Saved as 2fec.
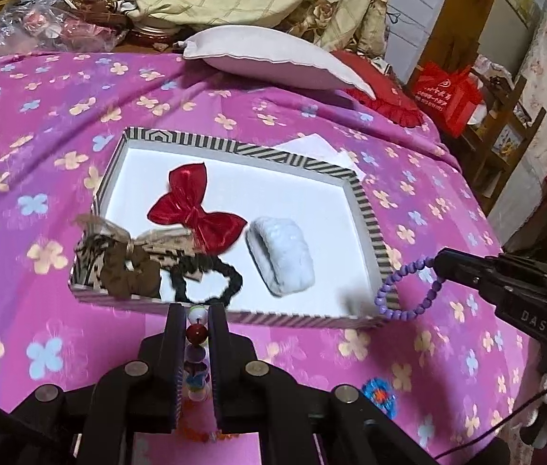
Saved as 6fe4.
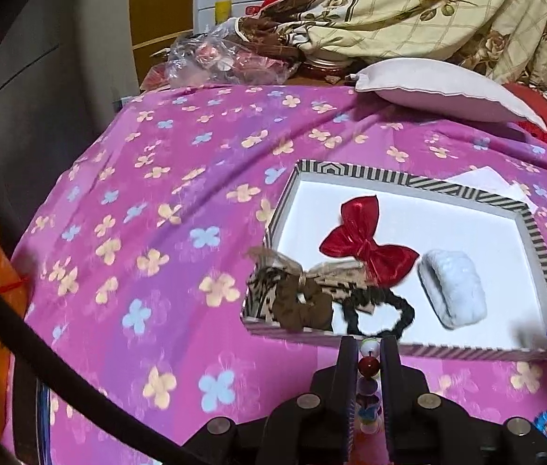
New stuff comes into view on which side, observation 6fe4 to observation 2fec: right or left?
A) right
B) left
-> A)
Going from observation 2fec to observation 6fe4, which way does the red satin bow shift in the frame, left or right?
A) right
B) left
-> A)
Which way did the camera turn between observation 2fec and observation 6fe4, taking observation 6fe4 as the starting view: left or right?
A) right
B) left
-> A)
